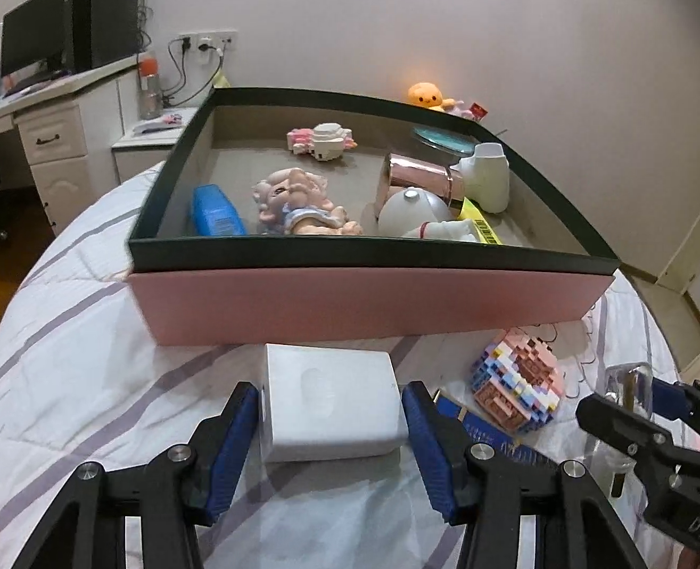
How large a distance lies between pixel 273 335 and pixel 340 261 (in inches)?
1.83

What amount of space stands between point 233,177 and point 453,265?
0.181 metres

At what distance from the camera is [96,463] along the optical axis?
0.056m

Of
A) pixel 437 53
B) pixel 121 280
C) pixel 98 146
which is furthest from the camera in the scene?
pixel 437 53

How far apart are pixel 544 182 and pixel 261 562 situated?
0.308m

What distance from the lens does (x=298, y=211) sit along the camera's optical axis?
0.146 m

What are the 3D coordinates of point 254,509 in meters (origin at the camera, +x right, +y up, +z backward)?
(-0.032, -0.077, -0.091)

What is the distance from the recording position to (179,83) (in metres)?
1.028

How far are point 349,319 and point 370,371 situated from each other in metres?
0.032

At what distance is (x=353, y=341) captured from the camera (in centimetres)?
15.3

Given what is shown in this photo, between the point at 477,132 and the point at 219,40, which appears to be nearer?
the point at 477,132

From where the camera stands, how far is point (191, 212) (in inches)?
7.06

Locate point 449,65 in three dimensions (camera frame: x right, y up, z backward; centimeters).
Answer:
(41.9, 90.0, -108.3)

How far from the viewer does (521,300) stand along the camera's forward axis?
16.2cm

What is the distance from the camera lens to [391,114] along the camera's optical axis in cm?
29.8

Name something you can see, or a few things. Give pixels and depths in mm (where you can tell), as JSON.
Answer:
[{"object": "monitor", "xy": [34, 40]}, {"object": "blue bottle", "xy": [215, 209], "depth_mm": 171}, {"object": "doll", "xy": [303, 205], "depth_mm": 158}, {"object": "pink storage box", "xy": [371, 301], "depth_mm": 135}, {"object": "white rectangular box", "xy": [329, 406], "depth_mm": 101}]

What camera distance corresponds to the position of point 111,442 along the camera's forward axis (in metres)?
0.090

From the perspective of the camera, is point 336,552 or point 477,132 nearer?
point 336,552
